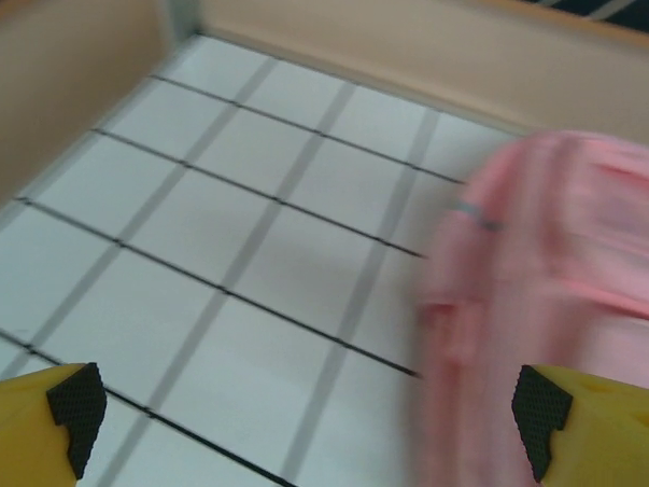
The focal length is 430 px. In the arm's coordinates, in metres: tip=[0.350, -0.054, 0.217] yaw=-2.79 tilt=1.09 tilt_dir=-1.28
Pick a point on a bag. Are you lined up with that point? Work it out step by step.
Bag: pixel (547, 282)
Where the gripper would land if lowered straight down: (271, 483)
Error right in the image ≈ 0.155 m
Error up in the image ≈ 0.094 m
Image right, in the arm's axes = (cos(yaw), sin(yaw)) = (cos(-2.79), sin(-2.79)) = (-0.939, -0.344)
Image up, in the arm's axes = (-sin(yaw), cos(yaw)) = (0.344, -0.939)
Move = error right · image right + error up · image up = 0.155 · (-0.939, -0.344) + 0.094 · (0.344, -0.939) = (-0.113, -0.142) m
New position = tip + move = (0.350, -0.054) + (-0.113, -0.142) = (0.237, -0.196) m
Length of the move = √((-0.113)² + (-0.142)²) = 0.181 m
Lined up (within 0.02 m)? 0.181 ≥ 0.02, so no
